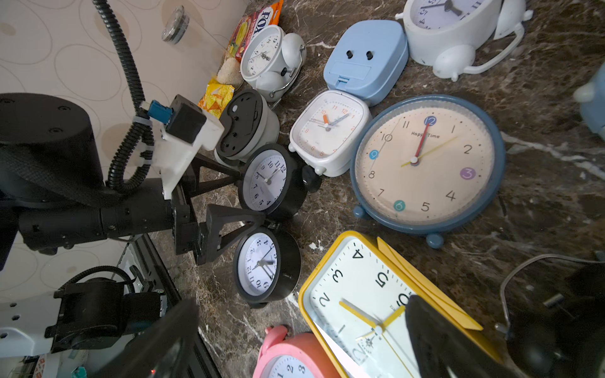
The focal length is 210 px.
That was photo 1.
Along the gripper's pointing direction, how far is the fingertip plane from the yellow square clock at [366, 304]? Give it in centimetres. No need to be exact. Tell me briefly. That'd be 7 centimeters.
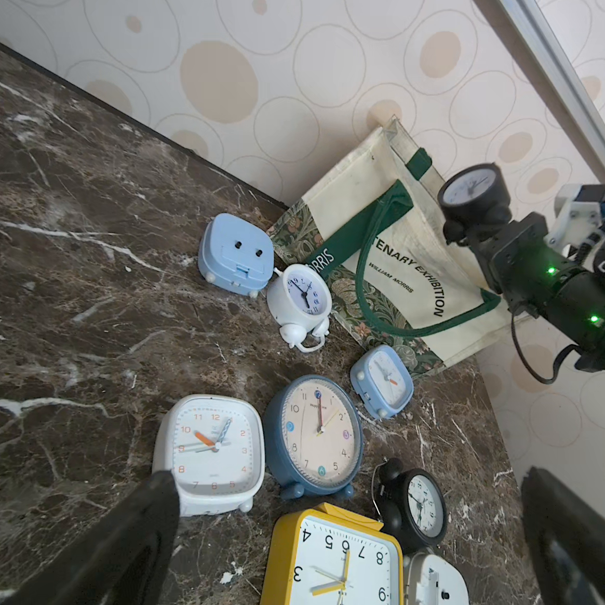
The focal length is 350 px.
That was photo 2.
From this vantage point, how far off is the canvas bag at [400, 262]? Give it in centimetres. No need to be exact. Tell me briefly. The depth is 46 centimeters.
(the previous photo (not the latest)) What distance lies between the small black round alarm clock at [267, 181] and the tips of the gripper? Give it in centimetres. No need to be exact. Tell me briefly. That's about 22 centimeters.
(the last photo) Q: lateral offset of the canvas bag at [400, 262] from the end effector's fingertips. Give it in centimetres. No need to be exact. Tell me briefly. Best guess: 7 centimeters to the right.
